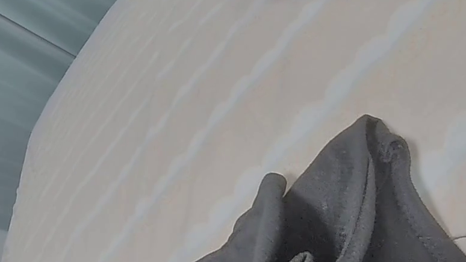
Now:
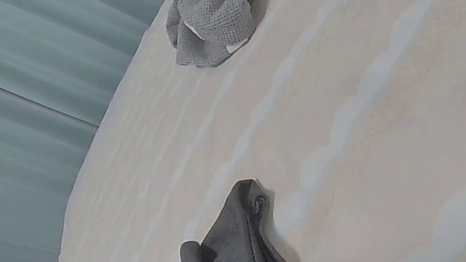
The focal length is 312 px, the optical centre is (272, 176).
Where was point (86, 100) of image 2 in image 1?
[68, 26]
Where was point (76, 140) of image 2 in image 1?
[51, 71]
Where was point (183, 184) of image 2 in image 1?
[232, 122]
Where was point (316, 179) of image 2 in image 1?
out of view
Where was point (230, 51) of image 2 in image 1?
out of view
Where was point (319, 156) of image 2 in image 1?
out of view
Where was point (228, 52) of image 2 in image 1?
out of view
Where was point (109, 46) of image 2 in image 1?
out of view
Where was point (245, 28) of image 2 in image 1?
out of view
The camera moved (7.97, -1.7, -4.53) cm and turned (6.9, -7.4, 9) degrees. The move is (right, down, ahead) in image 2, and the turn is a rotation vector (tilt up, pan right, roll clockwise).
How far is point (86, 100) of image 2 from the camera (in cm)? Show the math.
Same point in image 1: (68, 26)
Lens distortion: too large to triangulate
Depth by eye: about 138.7 cm
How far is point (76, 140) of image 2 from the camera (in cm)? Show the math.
Same point in image 1: (51, 71)
Lens distortion: too large to triangulate
Depth by eye: about 148.6 cm
